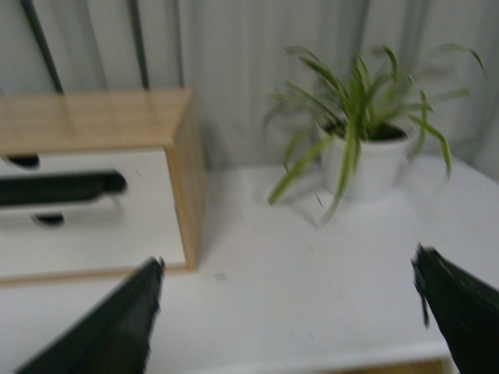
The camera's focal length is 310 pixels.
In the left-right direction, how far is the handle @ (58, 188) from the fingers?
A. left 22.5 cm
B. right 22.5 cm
A
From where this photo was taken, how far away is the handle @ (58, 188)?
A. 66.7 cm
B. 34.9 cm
B
